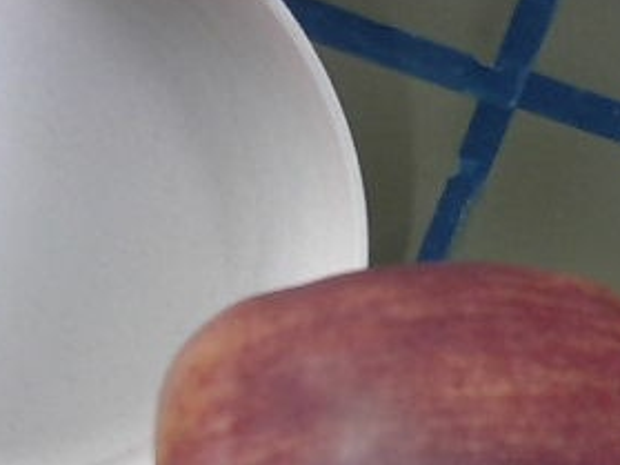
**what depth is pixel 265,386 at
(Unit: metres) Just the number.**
0.121

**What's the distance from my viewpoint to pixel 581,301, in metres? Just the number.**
0.131

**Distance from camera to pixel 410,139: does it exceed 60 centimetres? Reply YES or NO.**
NO

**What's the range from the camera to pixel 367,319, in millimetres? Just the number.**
125

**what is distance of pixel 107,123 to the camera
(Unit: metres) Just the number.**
0.265

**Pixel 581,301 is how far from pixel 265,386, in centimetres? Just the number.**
4.2

